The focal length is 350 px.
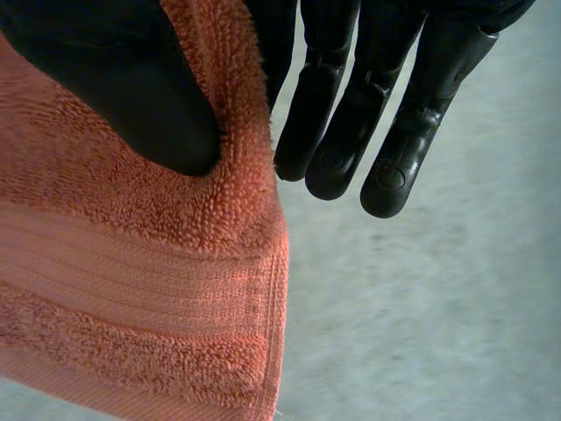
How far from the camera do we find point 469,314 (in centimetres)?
79.0

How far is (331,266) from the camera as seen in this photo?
65.3 centimetres

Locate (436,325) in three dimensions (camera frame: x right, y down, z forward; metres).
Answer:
(0.349, 0.258, 0.750)

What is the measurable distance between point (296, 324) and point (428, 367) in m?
0.339

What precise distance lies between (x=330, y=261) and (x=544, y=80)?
81.4 centimetres

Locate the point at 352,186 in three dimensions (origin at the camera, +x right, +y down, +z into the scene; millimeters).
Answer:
(148, -42, 678)

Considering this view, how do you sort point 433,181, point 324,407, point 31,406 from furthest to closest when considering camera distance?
point 433,181 > point 324,407 > point 31,406

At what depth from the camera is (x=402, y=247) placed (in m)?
0.720

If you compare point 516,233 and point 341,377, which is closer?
point 341,377

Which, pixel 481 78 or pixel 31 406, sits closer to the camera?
pixel 31 406

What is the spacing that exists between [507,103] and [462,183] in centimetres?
26.7

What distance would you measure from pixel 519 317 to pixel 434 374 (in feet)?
0.989

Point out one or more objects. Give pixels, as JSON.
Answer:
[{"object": "towel", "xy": [131, 289]}]

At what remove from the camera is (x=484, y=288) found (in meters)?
0.812

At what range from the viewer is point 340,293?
65.8 cm

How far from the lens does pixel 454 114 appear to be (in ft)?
2.596

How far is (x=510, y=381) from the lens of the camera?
836 mm

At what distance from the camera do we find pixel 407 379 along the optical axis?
2.339ft
